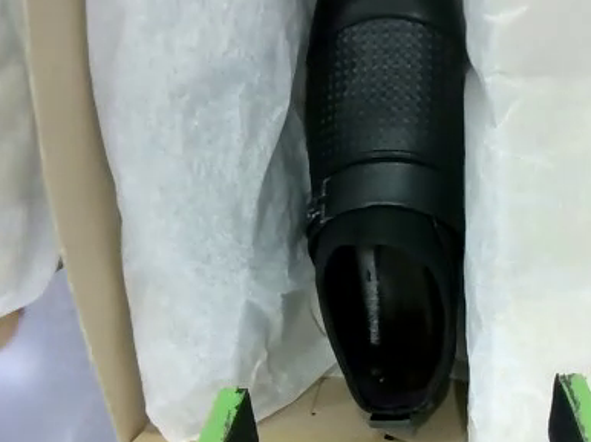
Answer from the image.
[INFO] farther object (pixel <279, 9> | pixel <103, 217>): pixel <103, 217>
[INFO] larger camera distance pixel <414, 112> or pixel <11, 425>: pixel <11, 425>
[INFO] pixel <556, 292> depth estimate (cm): 21.5
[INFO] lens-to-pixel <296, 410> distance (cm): 33.8
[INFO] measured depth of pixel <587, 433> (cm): 9.8
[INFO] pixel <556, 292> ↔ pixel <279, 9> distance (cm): 17.3
